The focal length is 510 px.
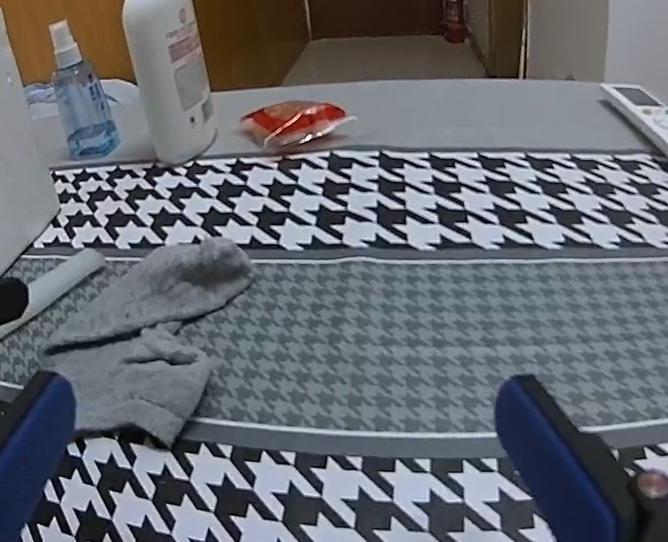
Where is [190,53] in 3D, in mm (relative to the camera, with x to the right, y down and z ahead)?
(-107, -164, 346)

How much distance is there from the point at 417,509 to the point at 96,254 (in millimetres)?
224

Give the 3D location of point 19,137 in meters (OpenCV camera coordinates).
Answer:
(-0.201, -0.083, 0.271)

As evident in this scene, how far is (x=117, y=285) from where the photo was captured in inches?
9.60

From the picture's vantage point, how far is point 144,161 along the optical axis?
0.392 meters

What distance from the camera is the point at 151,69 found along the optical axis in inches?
12.81

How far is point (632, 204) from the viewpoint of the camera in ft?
0.925

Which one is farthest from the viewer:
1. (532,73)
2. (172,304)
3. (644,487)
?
(532,73)

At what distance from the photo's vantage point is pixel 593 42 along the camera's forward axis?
3.746 ft

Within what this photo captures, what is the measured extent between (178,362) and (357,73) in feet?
9.563

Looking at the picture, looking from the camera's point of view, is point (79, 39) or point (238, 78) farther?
point (238, 78)

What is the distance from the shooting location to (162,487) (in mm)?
167

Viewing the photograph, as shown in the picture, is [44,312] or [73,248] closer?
[44,312]

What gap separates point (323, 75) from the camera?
2.887m

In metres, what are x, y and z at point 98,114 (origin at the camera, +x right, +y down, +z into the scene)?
(-0.207, -0.137, 0.397)

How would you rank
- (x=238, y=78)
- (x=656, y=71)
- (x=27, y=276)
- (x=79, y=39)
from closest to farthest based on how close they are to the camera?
1. (x=27, y=276)
2. (x=656, y=71)
3. (x=79, y=39)
4. (x=238, y=78)

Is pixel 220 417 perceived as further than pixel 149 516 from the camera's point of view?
Yes

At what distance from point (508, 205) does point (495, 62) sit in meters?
2.642

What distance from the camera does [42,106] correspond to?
4.223 ft

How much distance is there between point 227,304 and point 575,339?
166mm

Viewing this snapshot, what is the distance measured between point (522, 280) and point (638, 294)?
63mm

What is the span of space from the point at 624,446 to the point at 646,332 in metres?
0.066

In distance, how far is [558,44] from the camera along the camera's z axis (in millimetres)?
1431
